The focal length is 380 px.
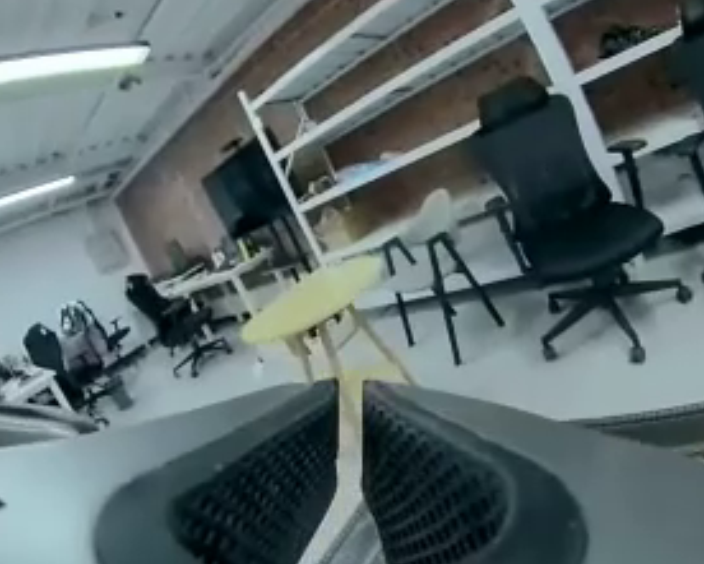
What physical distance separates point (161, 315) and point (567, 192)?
3.482 m

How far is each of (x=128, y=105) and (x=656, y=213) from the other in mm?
4545

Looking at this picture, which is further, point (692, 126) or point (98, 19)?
point (98, 19)

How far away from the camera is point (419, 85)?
7.455 ft

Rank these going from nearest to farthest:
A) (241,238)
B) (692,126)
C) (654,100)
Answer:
(692,126), (654,100), (241,238)

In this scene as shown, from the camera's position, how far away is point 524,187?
1553mm

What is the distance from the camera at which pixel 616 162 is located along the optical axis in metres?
1.484

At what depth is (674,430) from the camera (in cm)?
35.3

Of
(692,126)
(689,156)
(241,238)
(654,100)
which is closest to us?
(689,156)

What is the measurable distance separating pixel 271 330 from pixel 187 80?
3126mm

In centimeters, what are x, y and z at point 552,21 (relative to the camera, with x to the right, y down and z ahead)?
(117.8, -145.0, 172.0)

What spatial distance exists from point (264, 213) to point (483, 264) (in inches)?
74.24

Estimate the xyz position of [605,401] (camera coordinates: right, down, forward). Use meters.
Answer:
(0.833, 0.431, 1.157)

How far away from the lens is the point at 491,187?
7.571ft

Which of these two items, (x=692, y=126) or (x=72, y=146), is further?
(x=72, y=146)

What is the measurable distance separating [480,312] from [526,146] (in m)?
0.980

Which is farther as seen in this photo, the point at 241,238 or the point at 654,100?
the point at 241,238

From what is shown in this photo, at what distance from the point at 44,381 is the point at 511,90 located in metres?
3.370

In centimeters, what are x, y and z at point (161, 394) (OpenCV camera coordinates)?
(-175.9, 110.1, 344.5)

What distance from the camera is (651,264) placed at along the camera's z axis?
62.45 inches

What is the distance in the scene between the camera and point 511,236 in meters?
1.432

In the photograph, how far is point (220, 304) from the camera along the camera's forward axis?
4.840 m

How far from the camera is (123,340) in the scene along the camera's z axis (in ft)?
16.763
